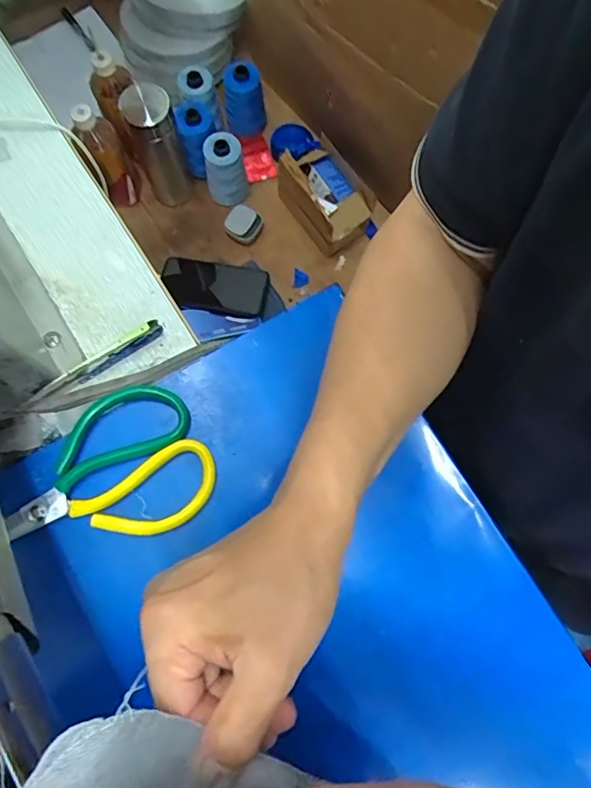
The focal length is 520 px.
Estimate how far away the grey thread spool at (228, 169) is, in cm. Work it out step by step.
Endpoints: (217, 132), (233, 207)
Physical size ≈ 12.6 cm
Apparent size = √((233 - 217)² + (207 - 132)²) = 77 px
Distance from the camera = focal length · physical size / apparent size = 520 · 12.6 / 77 = 85.1 cm
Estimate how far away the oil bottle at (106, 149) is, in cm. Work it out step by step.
Endpoints: (78, 104), (135, 204)
Physical size ≈ 18.3 cm
Apparent size = √((135 - 78)² + (204 - 104)²) = 115 px
Distance from the camera = focal length · physical size / apparent size = 520 · 18.3 / 115 = 82.7 cm
